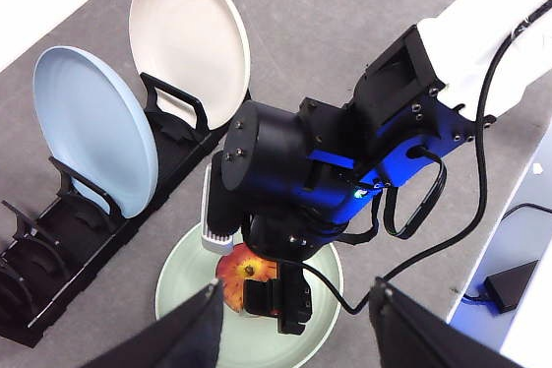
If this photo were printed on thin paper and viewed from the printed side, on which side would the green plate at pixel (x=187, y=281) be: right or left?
left
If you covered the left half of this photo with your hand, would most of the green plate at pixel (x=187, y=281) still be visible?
no
